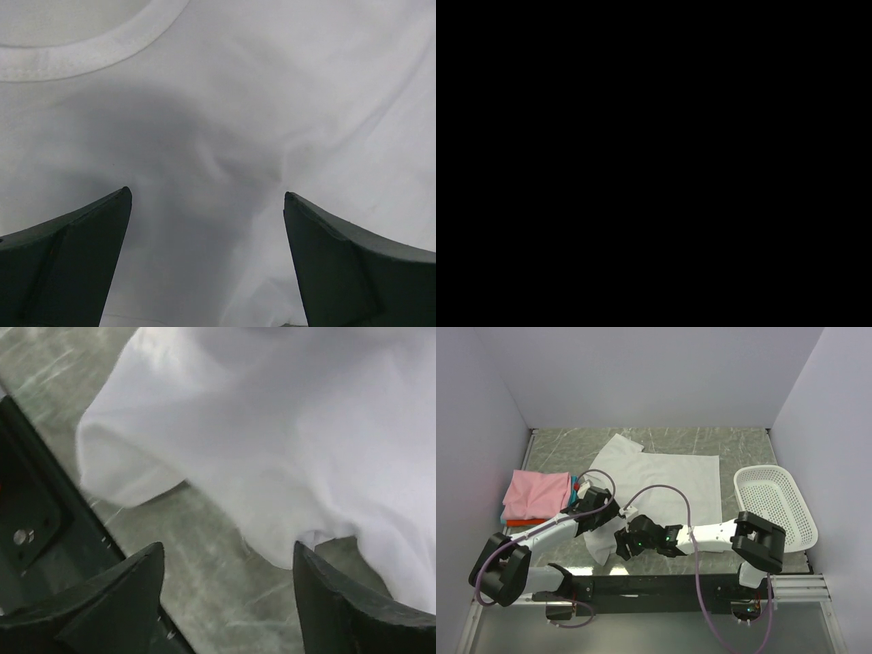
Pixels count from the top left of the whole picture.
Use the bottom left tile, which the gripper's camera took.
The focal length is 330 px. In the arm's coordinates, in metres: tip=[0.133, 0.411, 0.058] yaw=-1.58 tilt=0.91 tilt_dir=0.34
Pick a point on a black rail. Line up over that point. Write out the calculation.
Black rail: pixel (13, 505)
Going straight down, the gripper lands at: (260, 541)
Error right in the picture ~ -0.196 m
Error up in the picture ~ 0.019 m
Picture right, in the arm's axes = (cos(yaw), sin(yaw)) = (cos(-1.58), sin(-1.58)) = (-0.009, -1.000)
Picture up, in the arm's axes = (-sin(yaw), cos(yaw)) = (1.000, -0.009)
Move = error right * picture right + error up * picture up = -0.196 * (-0.009, -1.000) + 0.019 * (1.000, -0.009) = (0.021, 0.196) m
Goal = tip + move = (0.133, 0.411) + (0.021, 0.196) = (0.154, 0.607) m
Distance to move = sqrt(0.021**2 + 0.196**2) = 0.197 m
Lined up before the move (within 0.02 m)? 0.197 >= 0.02, so no
